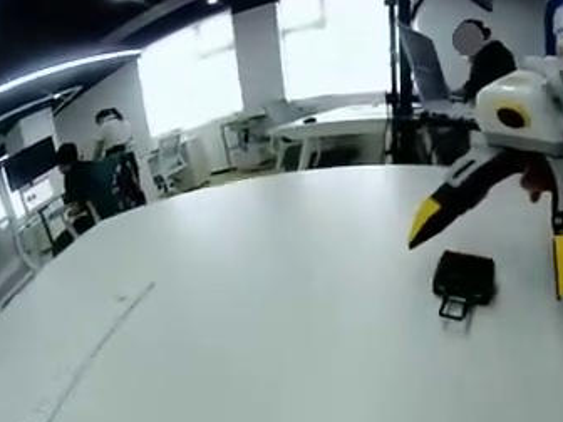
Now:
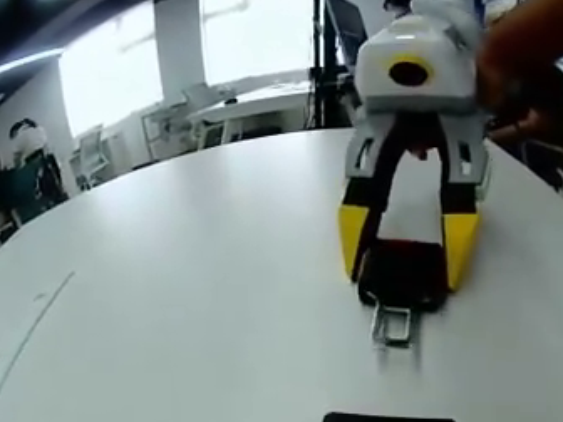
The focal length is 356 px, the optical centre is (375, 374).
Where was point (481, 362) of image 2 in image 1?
[512, 410]
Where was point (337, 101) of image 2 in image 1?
[413, 132]
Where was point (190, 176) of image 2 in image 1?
[270, 199]
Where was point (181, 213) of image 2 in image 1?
[261, 236]
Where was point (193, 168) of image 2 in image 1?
[274, 191]
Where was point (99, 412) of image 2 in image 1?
[175, 409]
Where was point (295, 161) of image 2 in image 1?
[375, 194]
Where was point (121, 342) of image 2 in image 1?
[200, 351]
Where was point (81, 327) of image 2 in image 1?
[161, 331]
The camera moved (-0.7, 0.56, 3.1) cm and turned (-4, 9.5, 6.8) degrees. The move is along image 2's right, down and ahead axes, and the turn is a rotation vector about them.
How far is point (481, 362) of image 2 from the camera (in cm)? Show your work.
In image 1: (512, 410)
Lens distortion: too large to triangulate
Depth ≈ 18.2 cm
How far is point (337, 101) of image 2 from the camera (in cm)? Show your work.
In image 1: (413, 132)
Lens distortion: too large to triangulate
Depth ≈ 71.2 cm
